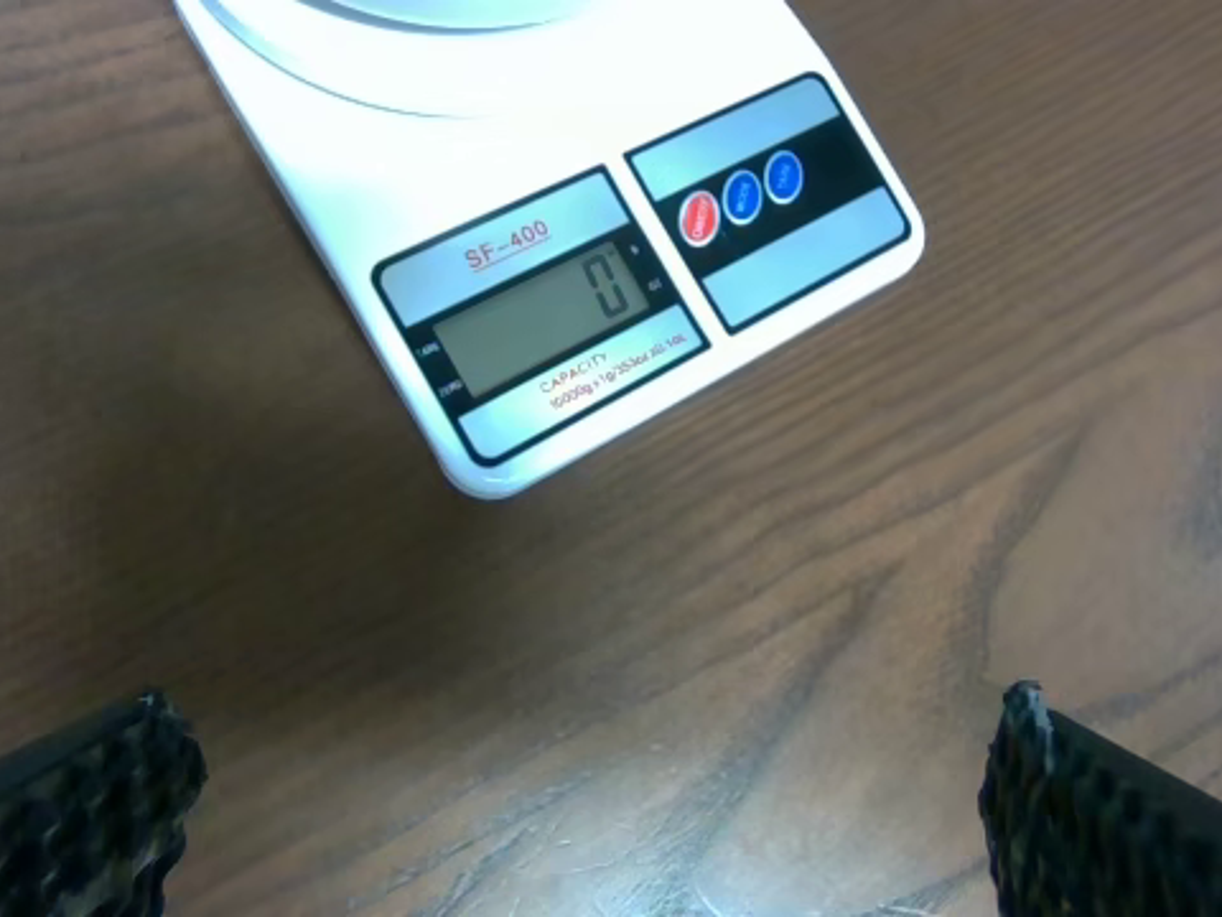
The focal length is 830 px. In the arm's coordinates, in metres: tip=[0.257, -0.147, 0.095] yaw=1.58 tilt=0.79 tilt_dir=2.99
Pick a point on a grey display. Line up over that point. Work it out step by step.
Grey display: at (543, 317)
Spot straight below the gripper: (518, 744)
Error right in the image ≈ 0.001 m
Error up in the image ≈ 0.098 m
Image right, in the arm's axes = (cos(yaw), sin(yaw)) = (cos(1.58), sin(1.58)) = (-0.009, 1.000)
Image up, in the arm's axes = (-sin(yaw), cos(yaw)) = (-1.000, -0.009)
Move = error right · image right + error up · image up = 0.001 · (-0.009, 1.000) + 0.098 · (-1.000, -0.009) = (-0.098, 0.000) m
Goal = tip + move = (0.257, -0.147) + (-0.098, 0.000) = (0.159, -0.147) m
Distance to move = √((-0.098)² + 0.000²) = 0.098 m
Lined up before moving (within 0.02 m)? 0.098 ≥ 0.02, so no
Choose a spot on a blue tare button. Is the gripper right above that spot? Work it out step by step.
Blue tare button: at (785, 169)
Spot straight below the gripper: (518, 744)
Error right in the image ≈ 0.065 m
Error up in the image ≈ 0.148 m
Image right, in the arm's axes = (cos(yaw), sin(yaw)) = (cos(1.58), sin(1.58)) = (-0.009, 1.000)
Image up, in the arm's axes = (-sin(yaw), cos(yaw)) = (-1.000, -0.009)
Move = error right · image right + error up · image up = 0.065 · (-0.009, 1.000) + 0.148 · (-1.000, -0.009) = (-0.149, 0.064) m
Goal = tip + move = (0.257, -0.147) + (-0.149, 0.064) = (0.108, -0.083) m
Distance to move = √((-0.149)² + 0.064²) = 0.162 m
Lined up (within 0.02 m)? 0.162 ≥ 0.02, so no
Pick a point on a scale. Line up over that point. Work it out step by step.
Scale: at (586, 179)
Spot straight below the gripper: (518, 744)
Error right in the image ≈ 0.010 m
Error up in the image ≈ 0.136 m
Image right, in the arm's axes = (cos(yaw), sin(yaw)) = (cos(1.58), sin(1.58)) = (-0.009, 1.000)
Image up, in the arm's axes = (-sin(yaw), cos(yaw)) = (-1.000, -0.009)
Move = error right · image right + error up · image up = 0.010 · (-0.009, 1.000) + 0.136 · (-1.000, -0.009) = (-0.136, 0.009) m
Goal = tip + move = (0.257, -0.147) + (-0.136, 0.009) = (0.121, -0.138) m
Distance to move = √((-0.136)² + 0.009²) = 0.136 m
Lined up before moving (within 0.02 m)? 0.136 ≥ 0.02, so no
